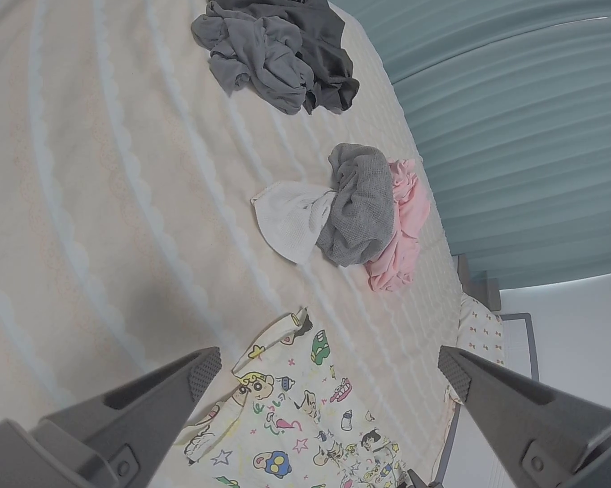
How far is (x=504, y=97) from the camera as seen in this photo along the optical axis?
0.86 metres

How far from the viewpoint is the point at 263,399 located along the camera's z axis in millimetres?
231

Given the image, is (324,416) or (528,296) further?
(528,296)

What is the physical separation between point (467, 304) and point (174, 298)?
143.7 centimetres

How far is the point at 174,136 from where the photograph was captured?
0.22 m

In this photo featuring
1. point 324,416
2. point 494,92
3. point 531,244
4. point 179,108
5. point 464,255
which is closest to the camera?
point 179,108

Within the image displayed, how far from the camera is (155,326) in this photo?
0.611 feet

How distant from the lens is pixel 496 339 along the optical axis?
103.7cm

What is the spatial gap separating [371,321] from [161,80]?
1.676 feet

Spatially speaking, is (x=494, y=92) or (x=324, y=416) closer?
(x=324, y=416)

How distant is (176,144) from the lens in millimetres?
222

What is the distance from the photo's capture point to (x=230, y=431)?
0.628ft

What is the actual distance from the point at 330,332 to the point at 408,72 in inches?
57.01

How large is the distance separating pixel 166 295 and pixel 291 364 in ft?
0.52

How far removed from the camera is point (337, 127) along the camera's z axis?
1.555ft

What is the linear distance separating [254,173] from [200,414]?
0.28 metres

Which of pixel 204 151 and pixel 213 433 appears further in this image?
pixel 204 151

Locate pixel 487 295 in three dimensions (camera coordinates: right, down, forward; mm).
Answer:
(1275, 377, 1332)

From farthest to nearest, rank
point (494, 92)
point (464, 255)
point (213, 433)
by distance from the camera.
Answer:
point (464, 255)
point (494, 92)
point (213, 433)

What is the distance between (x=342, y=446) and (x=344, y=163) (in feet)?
1.63

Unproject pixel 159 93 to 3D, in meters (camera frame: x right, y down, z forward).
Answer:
(-0.166, -0.164, 0.207)

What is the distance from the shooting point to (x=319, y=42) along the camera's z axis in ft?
1.09

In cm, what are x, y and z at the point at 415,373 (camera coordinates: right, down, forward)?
(30.9, 37.6, 57.5)
